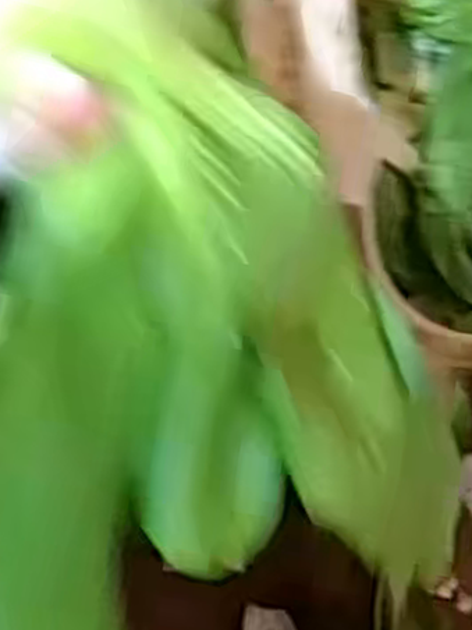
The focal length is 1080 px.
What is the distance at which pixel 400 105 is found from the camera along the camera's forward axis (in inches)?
29.45

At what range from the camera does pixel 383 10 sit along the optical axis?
2.524 ft

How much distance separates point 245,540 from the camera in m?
0.28

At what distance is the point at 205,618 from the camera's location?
2.422ft

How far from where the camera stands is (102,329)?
26.7 cm

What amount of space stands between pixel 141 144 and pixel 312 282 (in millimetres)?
65

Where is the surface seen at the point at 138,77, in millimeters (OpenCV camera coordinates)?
(-25, -60, 271)

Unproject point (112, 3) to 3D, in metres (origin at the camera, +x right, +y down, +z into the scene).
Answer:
(-0.032, -0.080, 0.273)

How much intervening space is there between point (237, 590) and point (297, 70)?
0.41 m

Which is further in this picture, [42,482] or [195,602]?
[195,602]

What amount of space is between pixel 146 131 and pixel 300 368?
0.249 feet

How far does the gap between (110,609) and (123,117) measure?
0.12 meters

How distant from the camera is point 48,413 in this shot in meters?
0.25

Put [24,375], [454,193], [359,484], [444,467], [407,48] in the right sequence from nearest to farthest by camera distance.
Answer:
[24,375]
[359,484]
[444,467]
[454,193]
[407,48]

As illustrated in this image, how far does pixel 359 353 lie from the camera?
0.32m

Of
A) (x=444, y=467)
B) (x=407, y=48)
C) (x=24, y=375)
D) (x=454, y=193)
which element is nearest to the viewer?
(x=24, y=375)

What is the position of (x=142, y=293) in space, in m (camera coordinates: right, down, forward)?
(-0.023, -0.006, 0.270)

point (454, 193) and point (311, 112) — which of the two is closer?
point (311, 112)

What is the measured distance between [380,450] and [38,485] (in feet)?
0.35

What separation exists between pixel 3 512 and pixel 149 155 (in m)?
0.09

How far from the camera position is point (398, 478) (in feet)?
1.03

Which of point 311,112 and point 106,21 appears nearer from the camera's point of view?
point 106,21

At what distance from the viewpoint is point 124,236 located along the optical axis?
0.27 meters
